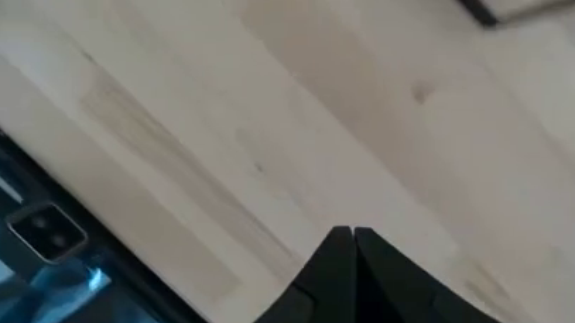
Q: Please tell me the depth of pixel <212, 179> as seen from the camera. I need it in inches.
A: 13.4 inches
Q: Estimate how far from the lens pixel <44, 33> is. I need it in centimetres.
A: 33.6 centimetres
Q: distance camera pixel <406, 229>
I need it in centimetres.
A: 32.3 centimetres
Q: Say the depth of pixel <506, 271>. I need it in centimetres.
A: 31.7 centimetres
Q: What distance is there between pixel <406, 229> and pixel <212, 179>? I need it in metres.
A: 0.145 metres
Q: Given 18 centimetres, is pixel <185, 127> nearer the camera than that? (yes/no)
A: no
